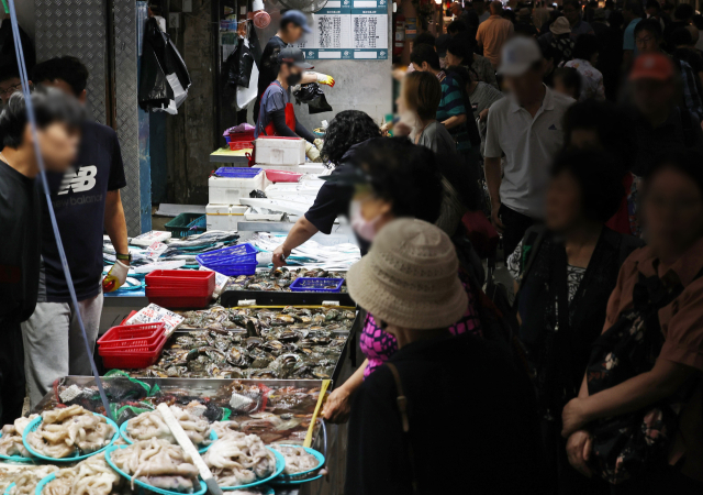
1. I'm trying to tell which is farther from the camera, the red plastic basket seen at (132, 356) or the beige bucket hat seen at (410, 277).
The red plastic basket
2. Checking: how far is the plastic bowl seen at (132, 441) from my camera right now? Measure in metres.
Roughly 3.826 metres
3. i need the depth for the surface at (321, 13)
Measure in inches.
Roughly 113.3 inches
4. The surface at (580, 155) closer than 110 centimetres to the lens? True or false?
False
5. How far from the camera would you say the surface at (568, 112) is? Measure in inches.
Roughly 99.2 inches
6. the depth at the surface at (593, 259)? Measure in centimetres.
Roughly 320.5 centimetres
